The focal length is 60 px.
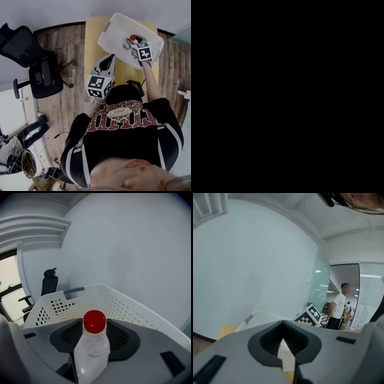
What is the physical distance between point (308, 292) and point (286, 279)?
2.076 ft

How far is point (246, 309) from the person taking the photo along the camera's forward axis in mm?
651

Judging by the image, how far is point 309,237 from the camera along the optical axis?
122.6 centimetres

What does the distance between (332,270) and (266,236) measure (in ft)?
9.048

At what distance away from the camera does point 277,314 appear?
0.923 m

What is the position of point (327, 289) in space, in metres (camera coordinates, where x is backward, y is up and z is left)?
(-1.718, -0.020, -1.178)

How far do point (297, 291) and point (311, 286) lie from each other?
0.435 m

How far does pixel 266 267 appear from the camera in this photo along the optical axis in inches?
29.97

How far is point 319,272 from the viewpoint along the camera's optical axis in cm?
139.9

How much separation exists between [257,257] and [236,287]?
0.455 meters

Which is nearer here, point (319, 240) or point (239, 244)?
point (239, 244)

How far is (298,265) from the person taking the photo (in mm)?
1086

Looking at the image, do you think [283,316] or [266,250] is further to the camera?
[283,316]

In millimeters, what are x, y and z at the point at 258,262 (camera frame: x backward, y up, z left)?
(-689, 334, 379)

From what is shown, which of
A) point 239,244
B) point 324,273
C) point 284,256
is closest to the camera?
point 239,244

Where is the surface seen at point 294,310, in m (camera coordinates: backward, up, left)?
(-1.138, -0.428, -0.121)

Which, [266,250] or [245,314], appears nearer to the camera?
[245,314]

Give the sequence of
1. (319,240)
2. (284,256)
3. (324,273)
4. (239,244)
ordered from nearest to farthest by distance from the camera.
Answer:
(239,244)
(284,256)
(324,273)
(319,240)

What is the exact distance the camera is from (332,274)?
2.420 m

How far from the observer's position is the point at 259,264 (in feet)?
2.287

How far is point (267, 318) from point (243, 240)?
94.1 cm

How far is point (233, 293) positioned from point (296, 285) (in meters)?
0.970

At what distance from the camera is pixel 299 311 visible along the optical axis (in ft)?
4.007
